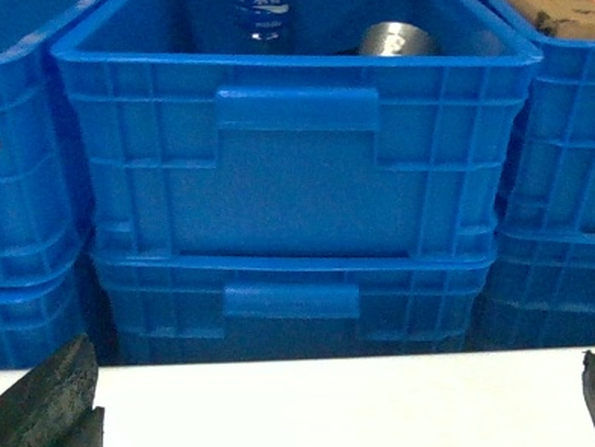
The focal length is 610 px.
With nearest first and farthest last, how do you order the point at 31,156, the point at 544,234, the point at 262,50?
the point at 31,156, the point at 544,234, the point at 262,50

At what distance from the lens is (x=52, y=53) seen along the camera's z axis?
37.7cm

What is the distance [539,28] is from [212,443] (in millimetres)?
378

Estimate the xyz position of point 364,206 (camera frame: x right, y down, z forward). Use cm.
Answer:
(4.7, -1.2, 43.4)

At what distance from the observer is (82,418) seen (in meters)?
0.092

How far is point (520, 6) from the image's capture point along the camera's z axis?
0.507 m

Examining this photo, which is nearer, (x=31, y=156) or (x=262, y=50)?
(x=31, y=156)

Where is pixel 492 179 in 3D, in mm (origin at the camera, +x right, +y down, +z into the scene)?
(137, -31, 429)

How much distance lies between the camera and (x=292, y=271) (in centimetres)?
45.7

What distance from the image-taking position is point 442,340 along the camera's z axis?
0.505 m

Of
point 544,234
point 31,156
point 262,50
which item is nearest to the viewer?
point 31,156

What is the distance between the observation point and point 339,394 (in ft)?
1.365

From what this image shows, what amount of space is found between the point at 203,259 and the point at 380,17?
44.8cm

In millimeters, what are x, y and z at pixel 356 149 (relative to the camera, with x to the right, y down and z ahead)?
(39, -49, 406)

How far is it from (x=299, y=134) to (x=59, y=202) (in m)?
0.174

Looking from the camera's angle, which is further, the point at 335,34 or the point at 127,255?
the point at 335,34

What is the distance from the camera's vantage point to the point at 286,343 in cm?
50.0

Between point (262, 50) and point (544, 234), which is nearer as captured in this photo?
point (544, 234)

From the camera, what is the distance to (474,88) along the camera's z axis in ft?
1.265

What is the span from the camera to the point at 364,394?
41.6 cm

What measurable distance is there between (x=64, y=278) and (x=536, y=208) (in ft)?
1.191

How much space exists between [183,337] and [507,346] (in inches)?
11.35

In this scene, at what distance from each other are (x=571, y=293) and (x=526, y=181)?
0.389ft
